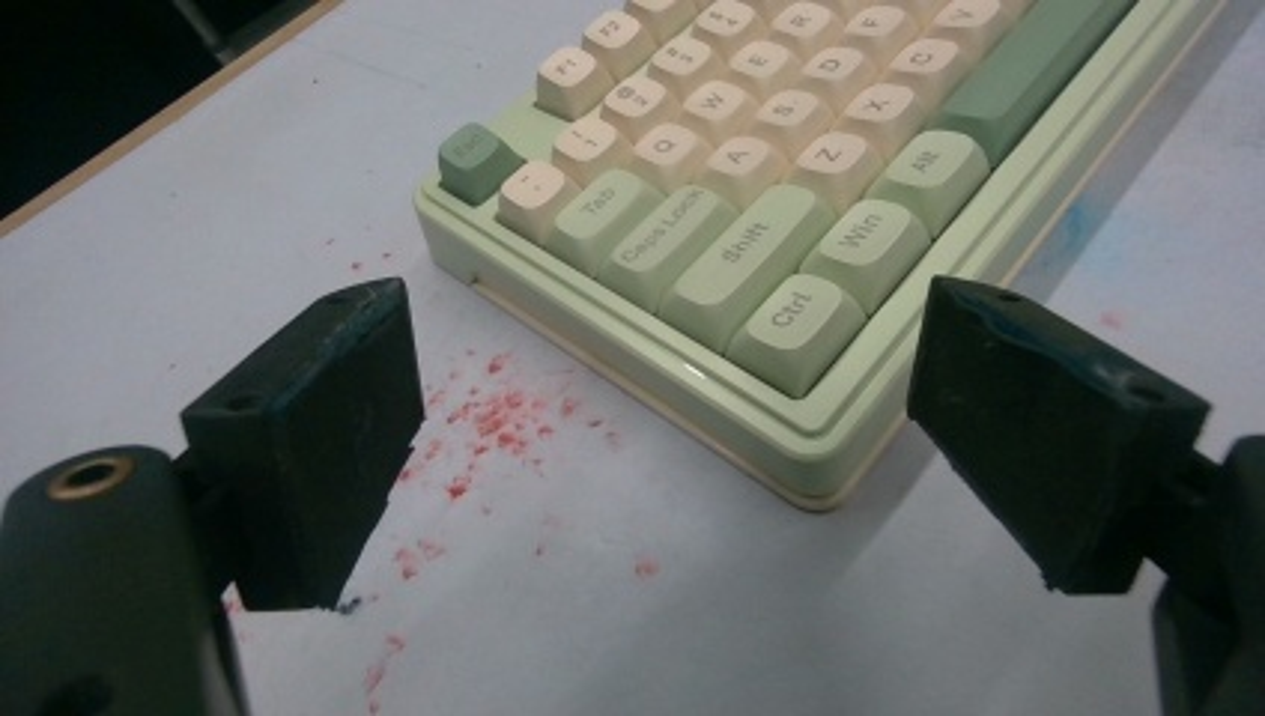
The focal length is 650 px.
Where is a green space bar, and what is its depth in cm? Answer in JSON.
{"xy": [1030, 67], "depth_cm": 14.3}
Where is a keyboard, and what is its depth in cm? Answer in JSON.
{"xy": [756, 159], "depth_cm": 14.8}
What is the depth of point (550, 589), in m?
0.134
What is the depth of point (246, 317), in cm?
22.5
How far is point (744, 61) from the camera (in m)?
0.170
